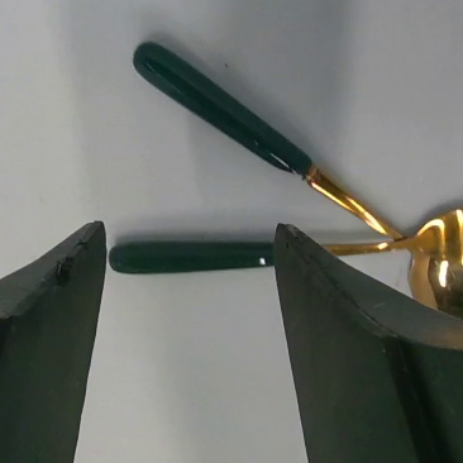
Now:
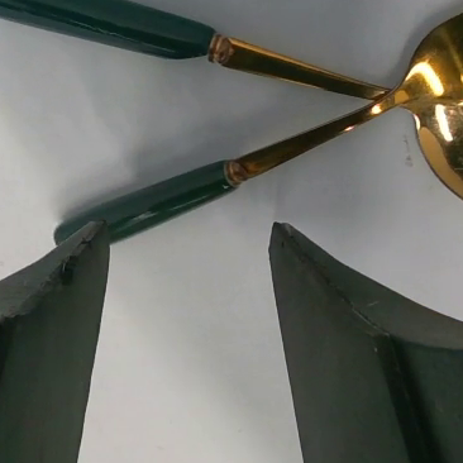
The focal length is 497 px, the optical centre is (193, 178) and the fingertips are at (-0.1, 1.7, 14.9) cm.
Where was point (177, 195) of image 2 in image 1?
[220, 255]
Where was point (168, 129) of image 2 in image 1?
[246, 208]
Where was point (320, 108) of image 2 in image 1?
[355, 232]
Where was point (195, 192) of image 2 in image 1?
[236, 258]
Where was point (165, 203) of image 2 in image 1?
[206, 257]
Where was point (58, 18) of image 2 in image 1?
[207, 108]
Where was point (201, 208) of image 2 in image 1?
[237, 271]
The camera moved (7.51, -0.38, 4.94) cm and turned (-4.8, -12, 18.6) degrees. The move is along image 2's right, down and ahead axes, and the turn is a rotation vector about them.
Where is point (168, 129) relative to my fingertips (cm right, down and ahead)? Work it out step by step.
In image 1: (246, 208)
Lens distortion: small
Without the rotation = (246, 208) rotated by (4.8, 12, -18.6) degrees = (354, 131)
Parallax in x = 354 - 168 = 186 px
Pixels from centre = 354 - 193 = 161 px
Depth = (focal length * move right - pixels from centre * move ahead) / parallax = (497 * 7.51 - 161 * 4.94) / 186 = (3732.47 - 795.34) / 186 = 2937.13 / 186 = 15.8 cm
Right of the camera = (x - centre x) * depth / focal length = (168 - 193) * 15.8 / 497 = -0.8 cm
Down from the camera = (y - centre y) * depth / focal length = (129 - 178) * 15.8 / 497 = -1.6 cm
Offset = (right, down, depth) - fingertips = (-0.8, -1.6, 15.8) - (-0.1, 1.7, 14.9) = (-0.7, -3.3, 0.9) cm
Is that point where the fingertips would close? no
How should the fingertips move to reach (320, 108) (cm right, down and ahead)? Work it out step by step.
In image 1: (355, 232)
Lens distortion: small
Without the rotation = (355, 232) rotated by (4.8, 12, -18.6) degrees = (482, 116)
Parallax in x = 482 - 320 = 162 px
Pixels from centre = 482 - 193 = 289 px
Depth = (focal length * move right - pixels from centre * move ahead) / parallax = (497 * 7.51 - 289 * 4.94) / 162 = (3732.47 - 1427.66) / 162 = 2304.81 / 162 = 14.2 cm
Right of the camera = (x - centre x) * depth / focal length = (320 - 193) * 14.2 / 497 = 3.6 cm
Down from the camera = (y - centre y) * depth / focal length = (108 - 178) * 14.2 / 497 = -2.0 cm
Offset = (right, down, depth) - fingertips = (3.6, -2.0, 14.2) - (-0.1, 1.7, 14.9) = (3.7, -3.7, -0.7) cm
Is that point where the fingertips would close? no
